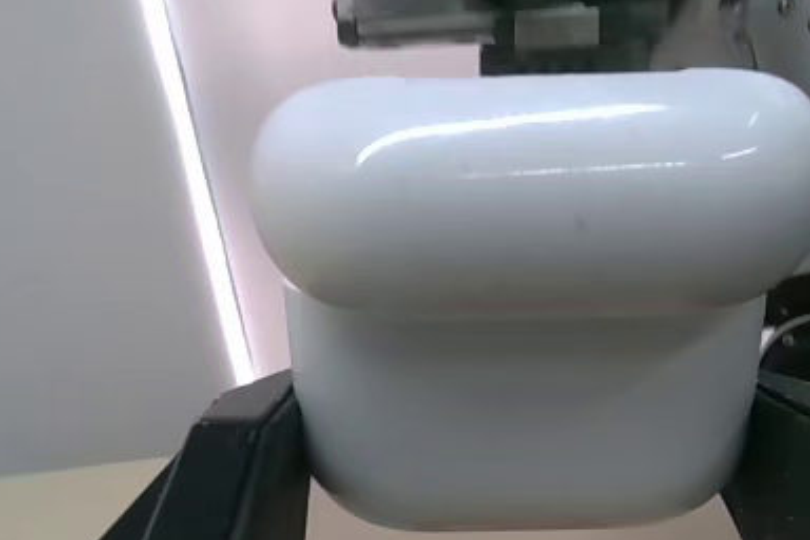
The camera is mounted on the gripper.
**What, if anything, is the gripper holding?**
It is holding a glossy white object with rounded edges.

**Tell me how wide the case at (536, 290) is. Answer in metres. Round it.**
I'd put it at 0.05 metres.

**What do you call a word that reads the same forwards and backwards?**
A palindrome

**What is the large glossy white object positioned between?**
Two black gripper fingers

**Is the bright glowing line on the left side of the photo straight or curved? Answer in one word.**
Straight

